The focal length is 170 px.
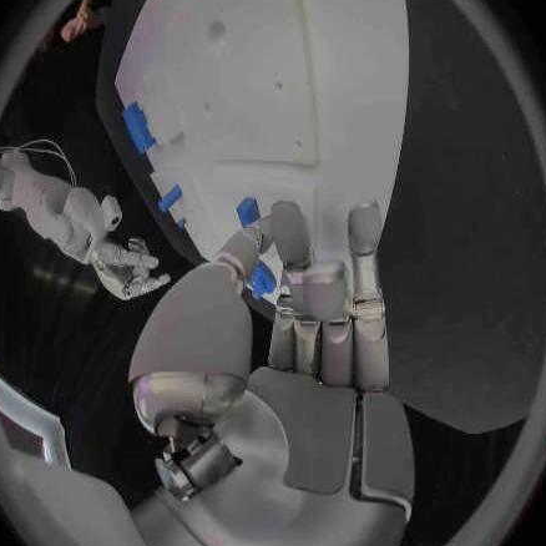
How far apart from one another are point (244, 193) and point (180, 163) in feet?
0.370

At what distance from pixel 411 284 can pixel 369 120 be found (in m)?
0.117

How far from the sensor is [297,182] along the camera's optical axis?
4.92 inches

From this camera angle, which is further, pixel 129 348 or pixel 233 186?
pixel 129 348

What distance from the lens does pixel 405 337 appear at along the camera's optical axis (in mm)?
167

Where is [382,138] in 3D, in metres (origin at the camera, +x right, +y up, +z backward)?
(0.066, 0.064, -0.077)

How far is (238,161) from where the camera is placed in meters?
0.142

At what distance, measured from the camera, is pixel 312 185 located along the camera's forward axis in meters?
0.121

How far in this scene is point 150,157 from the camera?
22.1 cm

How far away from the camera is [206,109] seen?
11.5cm

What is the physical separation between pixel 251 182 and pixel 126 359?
1.186 meters

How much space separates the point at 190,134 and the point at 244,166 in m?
0.077

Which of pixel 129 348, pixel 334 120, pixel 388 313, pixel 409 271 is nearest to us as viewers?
pixel 334 120

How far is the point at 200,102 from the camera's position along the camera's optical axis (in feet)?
0.368

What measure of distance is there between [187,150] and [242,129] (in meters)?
0.096

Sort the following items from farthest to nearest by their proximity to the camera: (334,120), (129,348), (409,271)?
1. (129,348)
2. (409,271)
3. (334,120)

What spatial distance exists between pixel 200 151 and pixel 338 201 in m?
0.147

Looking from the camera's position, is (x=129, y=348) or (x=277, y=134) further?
(x=129, y=348)

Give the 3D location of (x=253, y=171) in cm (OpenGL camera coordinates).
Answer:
(-1.7, 7.2, -13.9)

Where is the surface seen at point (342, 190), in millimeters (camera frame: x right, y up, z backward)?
(51, 49, -114)

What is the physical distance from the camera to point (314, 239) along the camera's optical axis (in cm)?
15.8

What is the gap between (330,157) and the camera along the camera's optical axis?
103mm

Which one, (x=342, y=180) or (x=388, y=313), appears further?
(x=388, y=313)
